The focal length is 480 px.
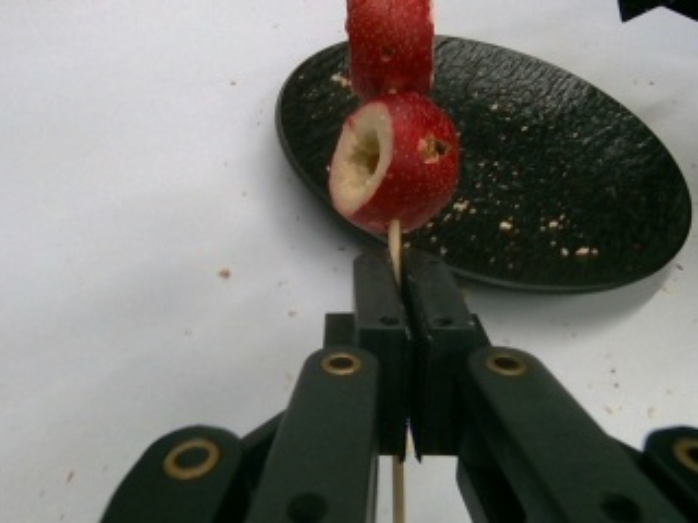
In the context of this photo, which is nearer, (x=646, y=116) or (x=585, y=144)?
(x=585, y=144)

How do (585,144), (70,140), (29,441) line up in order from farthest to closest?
(585,144)
(70,140)
(29,441)

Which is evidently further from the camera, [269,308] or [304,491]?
[269,308]

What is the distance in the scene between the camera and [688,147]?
0.307 m

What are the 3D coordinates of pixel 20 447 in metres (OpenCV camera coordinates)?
(-0.096, 0.054, 0.137)

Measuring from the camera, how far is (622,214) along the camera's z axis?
22.5 cm

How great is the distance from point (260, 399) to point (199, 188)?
10.8 centimetres

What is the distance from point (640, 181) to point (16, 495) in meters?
0.286

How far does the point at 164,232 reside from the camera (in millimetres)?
198

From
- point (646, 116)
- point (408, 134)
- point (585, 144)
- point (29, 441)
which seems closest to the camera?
point (408, 134)

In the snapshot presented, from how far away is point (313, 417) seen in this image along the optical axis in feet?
0.195

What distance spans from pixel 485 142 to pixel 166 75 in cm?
18.8

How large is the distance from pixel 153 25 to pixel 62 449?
0.280m

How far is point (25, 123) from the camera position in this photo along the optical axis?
0.231m

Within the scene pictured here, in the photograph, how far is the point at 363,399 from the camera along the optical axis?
0.062 meters

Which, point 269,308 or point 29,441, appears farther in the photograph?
point 269,308

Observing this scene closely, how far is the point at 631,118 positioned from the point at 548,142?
5.3cm

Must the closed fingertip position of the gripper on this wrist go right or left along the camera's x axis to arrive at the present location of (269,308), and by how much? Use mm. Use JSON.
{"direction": "left", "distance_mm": 39}

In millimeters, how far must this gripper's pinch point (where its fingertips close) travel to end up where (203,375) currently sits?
80

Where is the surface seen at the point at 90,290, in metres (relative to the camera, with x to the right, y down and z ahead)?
(-0.096, 0.011, 0.174)

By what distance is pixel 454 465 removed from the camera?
14.7cm

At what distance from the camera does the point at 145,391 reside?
0.153 metres

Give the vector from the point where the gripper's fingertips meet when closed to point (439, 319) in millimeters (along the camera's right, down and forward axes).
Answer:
(5, 2, -38)

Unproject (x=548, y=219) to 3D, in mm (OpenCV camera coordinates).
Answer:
(93, -20, 222)

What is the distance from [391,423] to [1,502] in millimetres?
121

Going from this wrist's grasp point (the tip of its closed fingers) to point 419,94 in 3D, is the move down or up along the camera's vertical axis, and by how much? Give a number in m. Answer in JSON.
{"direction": "up", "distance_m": 0.041}

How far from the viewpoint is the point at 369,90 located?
0.096 m
